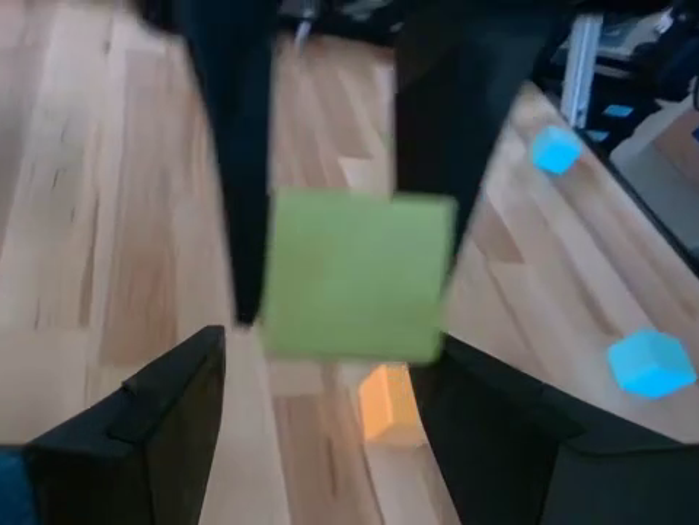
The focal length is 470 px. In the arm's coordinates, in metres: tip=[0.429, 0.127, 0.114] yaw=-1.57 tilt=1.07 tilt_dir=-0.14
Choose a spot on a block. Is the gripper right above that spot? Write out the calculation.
Block: pixel (357, 277)
Where the gripper would land: (323, 349)
Offset right in the picture ≈ -0.005 m (measured parallel to the ground, though from here the point appears right of the landing spot)
Offset up in the picture ≈ -0.004 m
Picture right, in the arm's axes = (cos(yaw), sin(yaw)) = (cos(-1.57), sin(-1.57)) = (0.001, -1.000)
Picture up, in the arm's axes = (-sin(yaw), cos(yaw)) = (1.000, 0.001)
Move = offset right · picture right + offset up · picture up = -0.005 · (0.001, -1.000) + (-0.004) · (1.000, 0.001) = (-0.004, 0.005) m
New position = tip + move = (0.429, 0.127) + (-0.004, 0.005) = (0.425, 0.132) m
Distance to move = √((-0.004)² + 0.005²) = 0.006 m
Lined up (within 0.02 m)? 0.006 < 0.02, so yes
